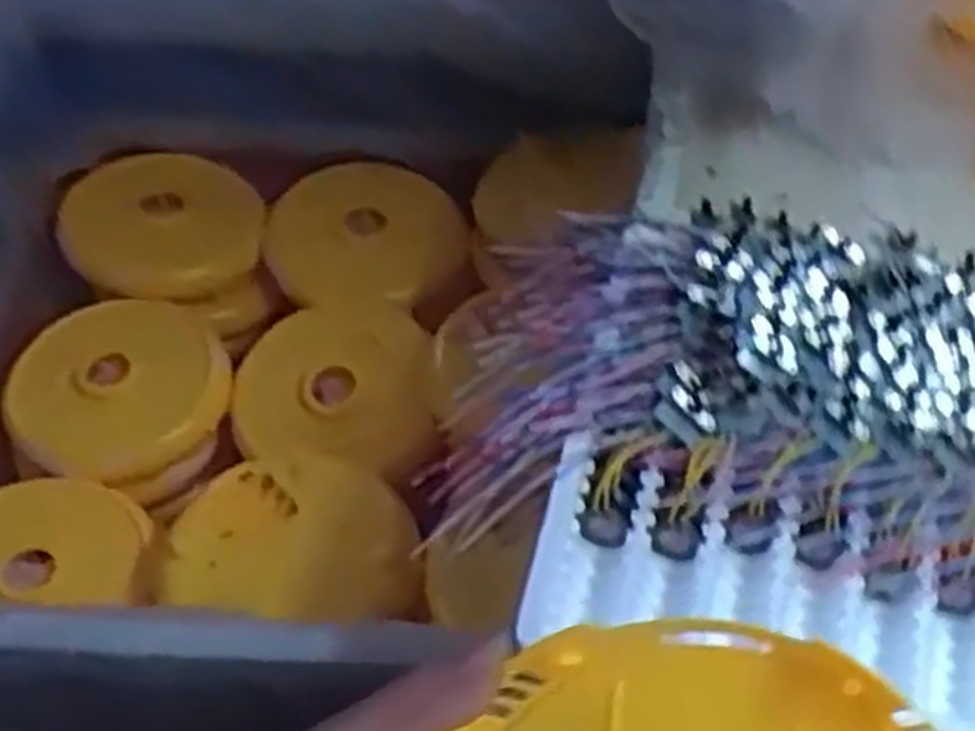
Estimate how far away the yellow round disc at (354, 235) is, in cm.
104.8
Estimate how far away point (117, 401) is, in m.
0.932
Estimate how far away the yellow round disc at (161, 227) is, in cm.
103.4
